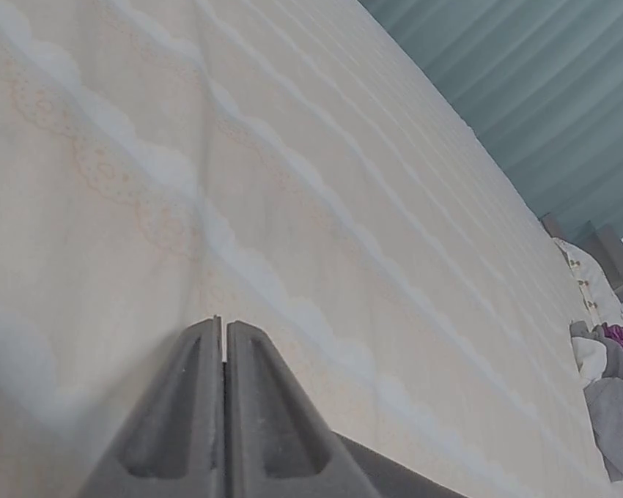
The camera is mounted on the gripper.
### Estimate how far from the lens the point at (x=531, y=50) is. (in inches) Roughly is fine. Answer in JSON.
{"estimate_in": 50}

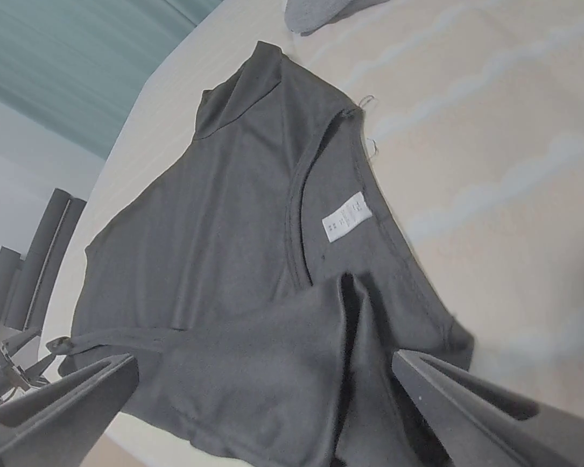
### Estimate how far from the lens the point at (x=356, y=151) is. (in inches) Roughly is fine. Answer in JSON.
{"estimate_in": 7}

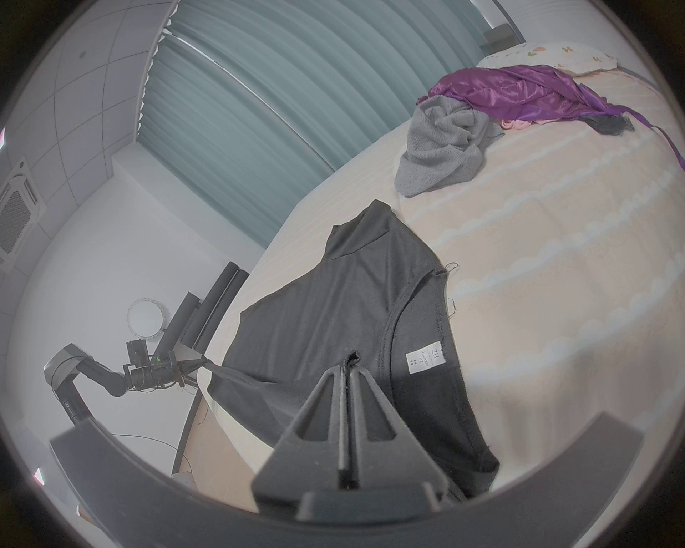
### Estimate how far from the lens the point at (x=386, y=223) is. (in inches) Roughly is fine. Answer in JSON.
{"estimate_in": 11}

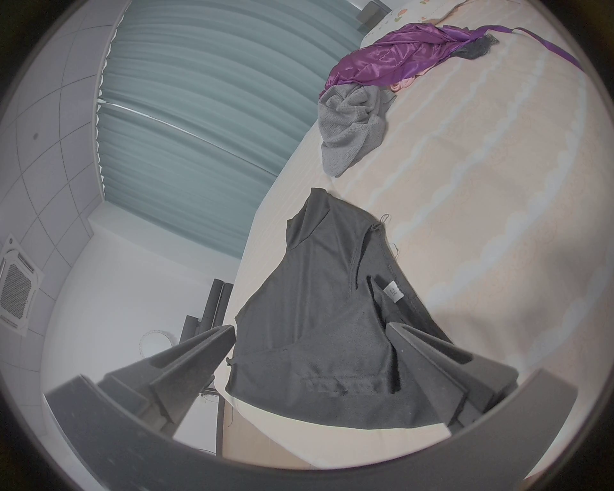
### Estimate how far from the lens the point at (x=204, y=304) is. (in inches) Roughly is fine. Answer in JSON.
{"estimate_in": 82}

